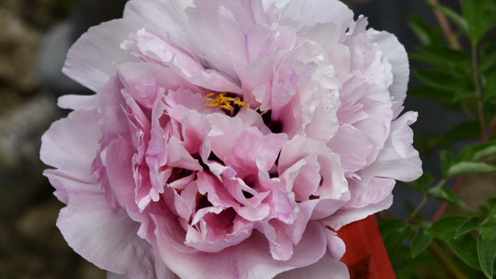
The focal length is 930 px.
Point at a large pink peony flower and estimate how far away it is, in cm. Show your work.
Location: (229, 145)
Edges: (57, 221), (407, 71)
Size in the image = sqrt((407 - 57)^2 + (221 - 71)^2) = 381 px
Physical size: about 16.3 cm
Distance = focal length * physical size / size in the image = 930 * 16.3 / 381 = 39.8 cm
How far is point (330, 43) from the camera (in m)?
0.41
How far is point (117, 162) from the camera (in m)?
0.39
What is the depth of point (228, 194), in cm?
39.5
